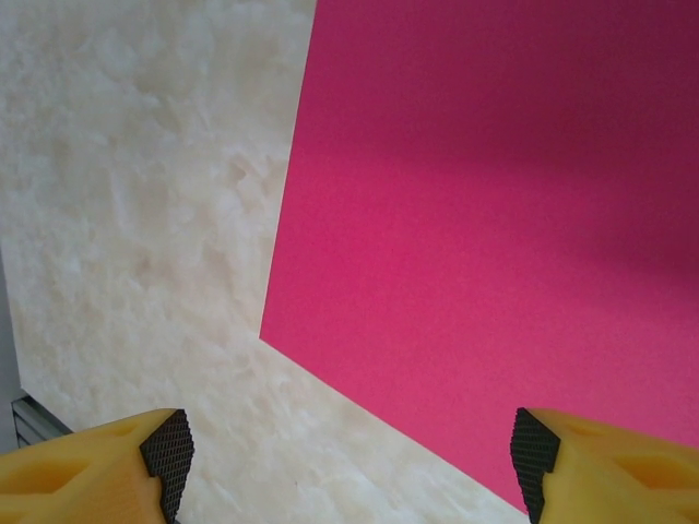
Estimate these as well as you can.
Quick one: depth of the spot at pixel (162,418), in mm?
83
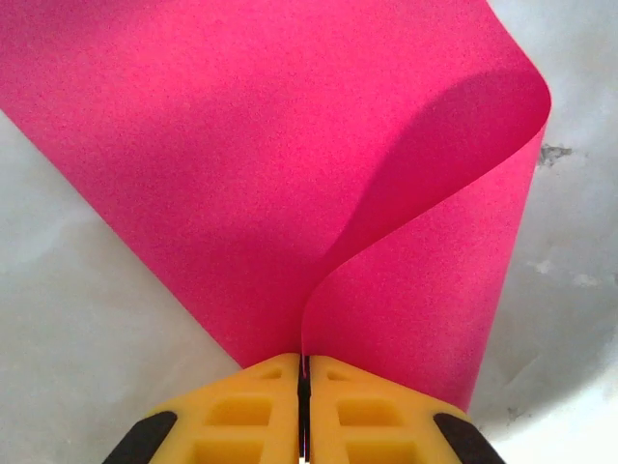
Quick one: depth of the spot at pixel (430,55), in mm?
86
